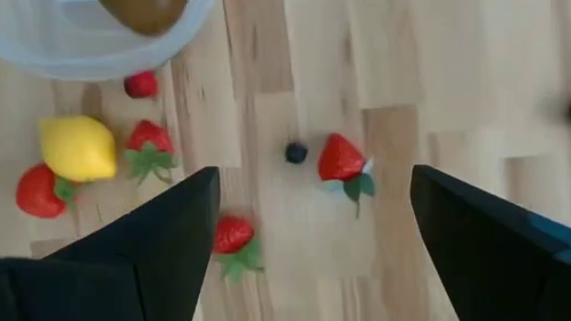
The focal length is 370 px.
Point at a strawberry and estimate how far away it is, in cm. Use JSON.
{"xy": [149, 149], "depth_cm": 24.6}
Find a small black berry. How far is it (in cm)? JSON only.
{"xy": [296, 150], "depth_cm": 25.4}
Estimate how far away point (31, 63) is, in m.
0.282
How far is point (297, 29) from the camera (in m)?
0.262
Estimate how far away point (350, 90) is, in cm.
26.0
